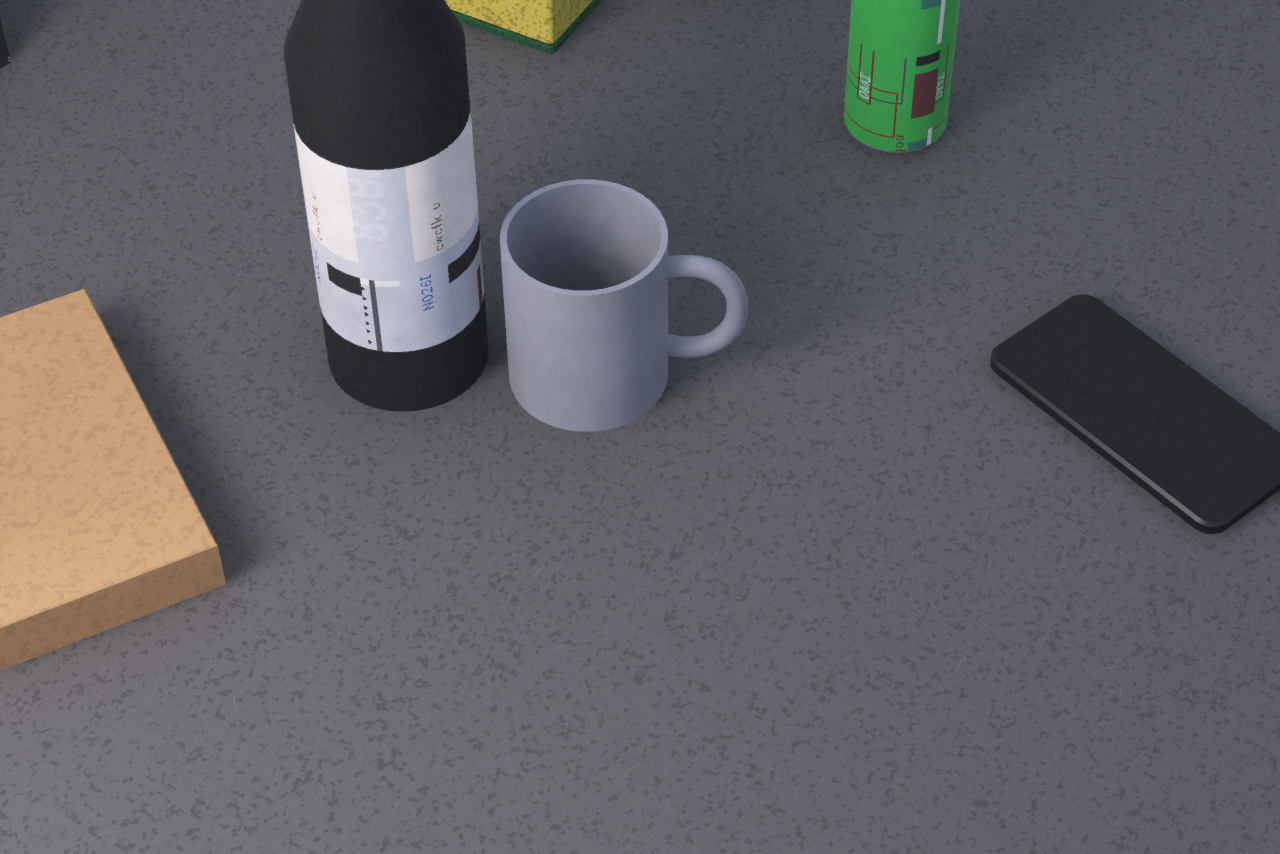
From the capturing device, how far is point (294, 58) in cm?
103.1

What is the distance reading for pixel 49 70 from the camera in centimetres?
132.5

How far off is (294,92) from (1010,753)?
40.4 centimetres

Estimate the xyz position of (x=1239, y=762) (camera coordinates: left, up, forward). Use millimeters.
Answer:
(-246, -138, 1024)

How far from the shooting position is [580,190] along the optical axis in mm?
1135

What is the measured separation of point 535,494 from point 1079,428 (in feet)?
0.82

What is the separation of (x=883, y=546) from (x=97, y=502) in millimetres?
344

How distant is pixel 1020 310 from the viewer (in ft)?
3.94

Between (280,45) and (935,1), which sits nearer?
(935,1)

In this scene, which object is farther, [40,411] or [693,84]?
[693,84]

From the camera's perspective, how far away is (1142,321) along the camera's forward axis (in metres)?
1.19

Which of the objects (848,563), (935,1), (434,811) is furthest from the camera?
(935,1)

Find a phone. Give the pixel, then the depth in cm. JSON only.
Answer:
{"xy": [1144, 412], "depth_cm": 114.4}

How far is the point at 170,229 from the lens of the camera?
1.24 meters

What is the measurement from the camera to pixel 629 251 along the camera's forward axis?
3.789 ft

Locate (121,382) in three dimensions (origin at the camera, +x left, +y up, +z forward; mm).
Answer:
(235, 20, 1134)

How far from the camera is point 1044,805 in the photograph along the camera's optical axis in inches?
39.81

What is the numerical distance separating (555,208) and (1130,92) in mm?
347
